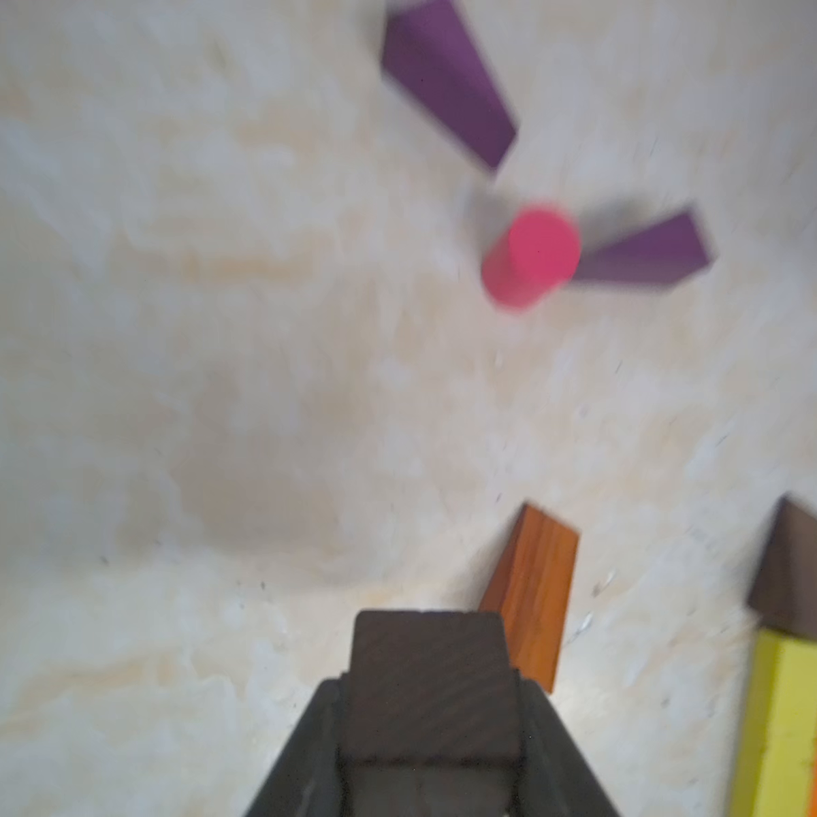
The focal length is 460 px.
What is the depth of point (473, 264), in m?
0.197
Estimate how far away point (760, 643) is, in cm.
21.5
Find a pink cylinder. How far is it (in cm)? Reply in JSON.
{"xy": [528, 265], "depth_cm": 17.0}
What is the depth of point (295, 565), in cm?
17.5
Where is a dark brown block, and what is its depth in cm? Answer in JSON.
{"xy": [791, 597], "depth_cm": 20.1}
